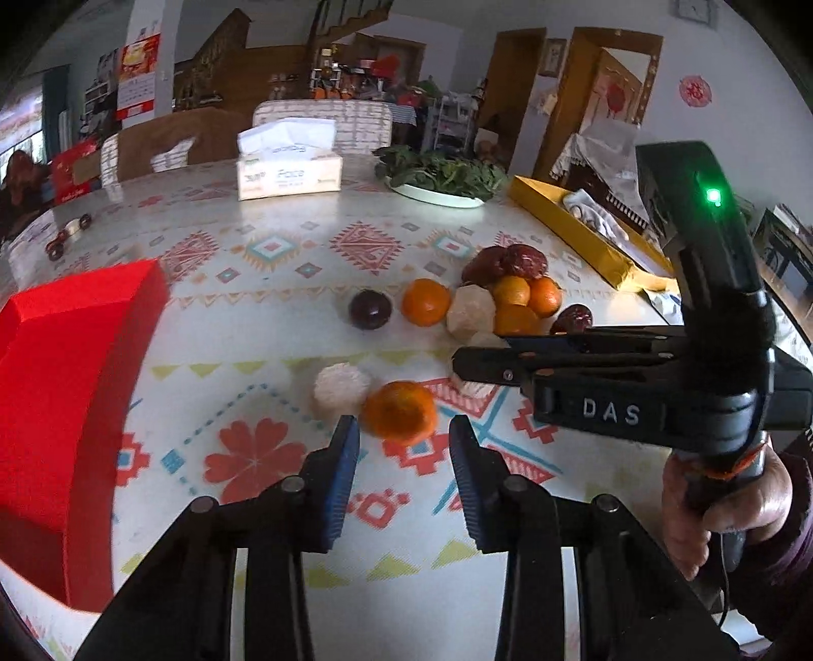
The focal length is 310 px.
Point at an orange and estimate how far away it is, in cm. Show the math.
Pixel: (427, 301)
Edges: (404, 292), (446, 313)
Size in the image = sqrt((446 - 404)**2 + (313 - 292)**2) = 47 px
Actual size ~ 3.1 cm
Depth = focal length * actual size / size in the image = 310 * 3.1 / 47 = 20.4 cm
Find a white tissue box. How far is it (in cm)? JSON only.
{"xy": [260, 177], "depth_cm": 32.2}
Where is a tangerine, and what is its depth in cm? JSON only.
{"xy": [546, 295], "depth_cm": 23.4}
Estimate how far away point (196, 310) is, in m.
0.194
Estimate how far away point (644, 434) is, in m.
0.070
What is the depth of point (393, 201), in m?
0.394
